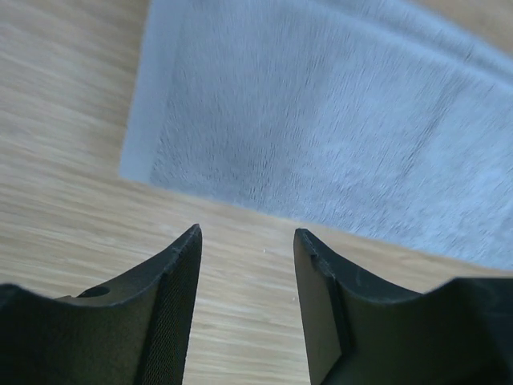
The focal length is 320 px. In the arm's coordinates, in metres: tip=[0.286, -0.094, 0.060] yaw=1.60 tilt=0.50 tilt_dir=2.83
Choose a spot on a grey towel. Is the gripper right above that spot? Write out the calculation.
Grey towel: pixel (357, 116)
Where the gripper would land: (236, 192)
Error right in the picture: about 0.072 m
Error up in the picture: about 0.045 m
Picture right, in the arm's axes = (cos(yaw), sin(yaw)) = (cos(1.60), sin(1.60)) = (-0.029, 1.000)
Picture up, in the arm's axes = (-sin(yaw), cos(yaw)) = (-1.000, -0.029)
Move = error right * picture right + error up * picture up = 0.072 * (-0.029, 1.000) + 0.045 * (-1.000, -0.029) = (-0.047, 0.071) m
Goal = tip + move = (0.286, -0.094) + (-0.047, 0.071) = (0.239, -0.023) m
Distance to move = sqrt((-0.047)^2 + 0.071^2) = 0.085 m
Lined up (within 0.02 m)? 0.085 >= 0.02, so no
